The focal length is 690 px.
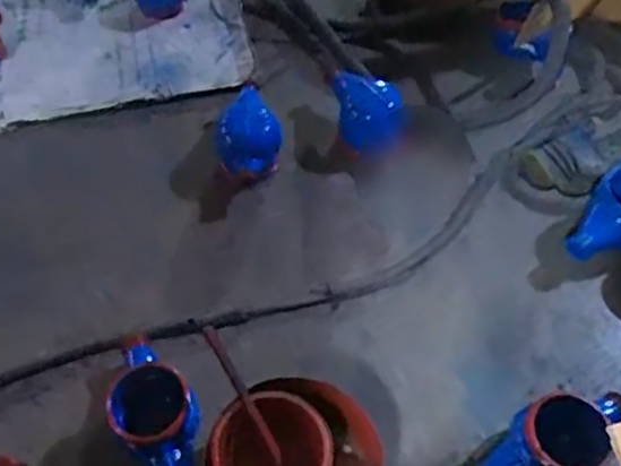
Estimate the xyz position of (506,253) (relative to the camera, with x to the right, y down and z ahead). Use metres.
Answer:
(0.241, 0.026, 0.868)

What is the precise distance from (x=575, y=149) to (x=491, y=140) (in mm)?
111

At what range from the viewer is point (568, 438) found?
675mm

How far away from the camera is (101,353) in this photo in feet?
2.55

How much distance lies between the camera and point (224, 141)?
0.95m

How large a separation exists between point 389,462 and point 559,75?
60.1cm

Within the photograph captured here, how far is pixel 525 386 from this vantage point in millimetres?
786

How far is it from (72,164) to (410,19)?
0.62m

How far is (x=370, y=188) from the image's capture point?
956 mm

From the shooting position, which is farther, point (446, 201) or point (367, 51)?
point (367, 51)

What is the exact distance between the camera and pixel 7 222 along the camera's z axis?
0.97 metres

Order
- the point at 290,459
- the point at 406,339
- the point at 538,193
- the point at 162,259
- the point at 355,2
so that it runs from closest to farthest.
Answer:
1. the point at 290,459
2. the point at 406,339
3. the point at 538,193
4. the point at 162,259
5. the point at 355,2

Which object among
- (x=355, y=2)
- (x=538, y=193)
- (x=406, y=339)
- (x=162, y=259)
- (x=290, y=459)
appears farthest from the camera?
(x=355, y=2)

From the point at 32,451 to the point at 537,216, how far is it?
0.66 meters

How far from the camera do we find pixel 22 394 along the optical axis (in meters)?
0.77

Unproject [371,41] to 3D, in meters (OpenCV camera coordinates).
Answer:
(0.103, -0.323, 1.175)

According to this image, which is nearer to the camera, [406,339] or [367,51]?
[406,339]

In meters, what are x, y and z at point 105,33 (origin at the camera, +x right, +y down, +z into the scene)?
(-0.331, -0.323, 1.107)

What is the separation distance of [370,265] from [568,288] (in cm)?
23.5

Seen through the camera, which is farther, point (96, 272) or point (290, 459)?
point (96, 272)

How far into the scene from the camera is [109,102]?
1023 millimetres

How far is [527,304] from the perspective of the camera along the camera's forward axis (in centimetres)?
83.3

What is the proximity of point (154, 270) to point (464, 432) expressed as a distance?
0.49 meters
